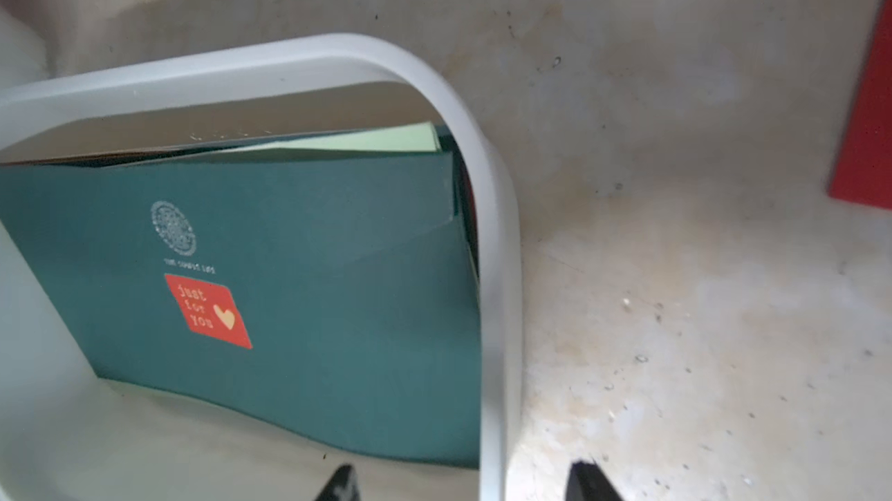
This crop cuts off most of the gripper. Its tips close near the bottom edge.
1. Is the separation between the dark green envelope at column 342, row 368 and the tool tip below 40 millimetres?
No
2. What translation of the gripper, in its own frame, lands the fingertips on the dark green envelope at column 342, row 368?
Left by 37 millimetres / down by 24 millimetres / forward by 60 millimetres
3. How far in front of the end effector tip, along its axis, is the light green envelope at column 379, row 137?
~55 millimetres
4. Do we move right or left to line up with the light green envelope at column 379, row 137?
Left
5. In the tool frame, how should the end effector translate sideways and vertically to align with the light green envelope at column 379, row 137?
Left by 18 millimetres / up by 53 millimetres
